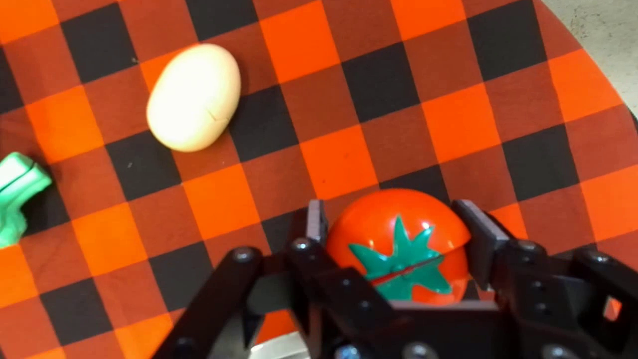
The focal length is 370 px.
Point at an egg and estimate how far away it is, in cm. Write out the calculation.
Pixel: (193, 100)
Endpoints: (167, 146), (223, 48)
Apparent span = √((223 − 167)² + (146 − 48)²) = 113 px
Real span ≈ 6.5 cm
Distance = focal length × real span ÷ apparent span = 370 × 6.5 ÷ 113 = 21.3 cm
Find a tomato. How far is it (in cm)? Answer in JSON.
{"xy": [397, 235], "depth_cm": 14.3}
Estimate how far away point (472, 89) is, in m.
0.232
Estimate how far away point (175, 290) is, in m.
0.248
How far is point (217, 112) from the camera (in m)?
0.207
